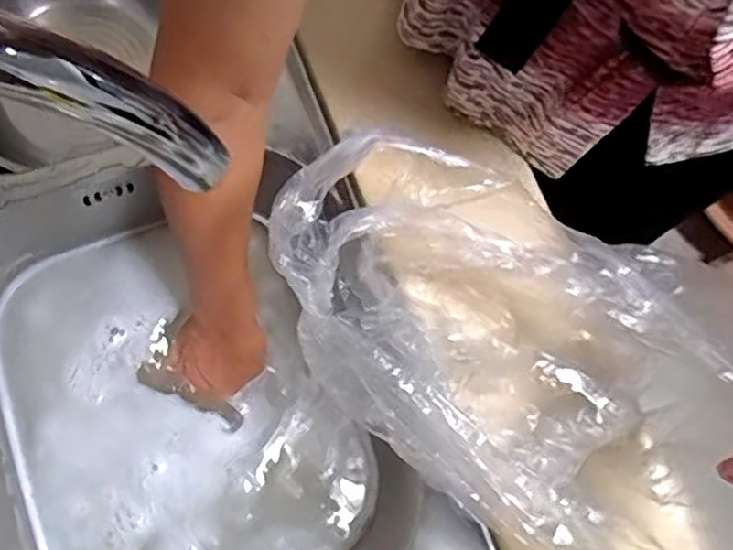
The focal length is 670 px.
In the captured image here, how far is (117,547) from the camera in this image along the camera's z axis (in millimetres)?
550

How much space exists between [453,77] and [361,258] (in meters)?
0.174

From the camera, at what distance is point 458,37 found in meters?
0.520

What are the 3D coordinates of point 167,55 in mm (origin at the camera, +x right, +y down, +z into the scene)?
(-108, -119, 350)

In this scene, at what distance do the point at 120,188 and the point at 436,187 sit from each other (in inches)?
10.89

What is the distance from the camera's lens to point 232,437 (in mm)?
599

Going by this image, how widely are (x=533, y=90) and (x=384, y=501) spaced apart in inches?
13.78

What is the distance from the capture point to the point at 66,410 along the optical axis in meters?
0.569

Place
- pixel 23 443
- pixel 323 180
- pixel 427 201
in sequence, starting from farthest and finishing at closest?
pixel 23 443
pixel 427 201
pixel 323 180

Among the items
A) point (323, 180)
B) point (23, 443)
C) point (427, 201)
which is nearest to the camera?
point (323, 180)

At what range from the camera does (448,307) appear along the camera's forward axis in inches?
19.97

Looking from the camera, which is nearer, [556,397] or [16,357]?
[556,397]

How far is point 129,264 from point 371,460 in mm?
289

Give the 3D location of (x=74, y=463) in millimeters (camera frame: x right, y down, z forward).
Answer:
(-264, 172, 561)

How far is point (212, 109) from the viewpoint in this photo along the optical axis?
0.377m

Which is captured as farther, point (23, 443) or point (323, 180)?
point (23, 443)

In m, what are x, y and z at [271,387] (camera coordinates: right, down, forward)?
(-0.091, 0.105, 0.616)

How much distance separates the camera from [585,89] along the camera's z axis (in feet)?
1.492

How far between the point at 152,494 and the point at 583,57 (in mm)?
470

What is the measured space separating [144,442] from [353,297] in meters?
0.291

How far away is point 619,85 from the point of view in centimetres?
44.1

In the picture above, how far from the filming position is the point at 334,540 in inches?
23.33
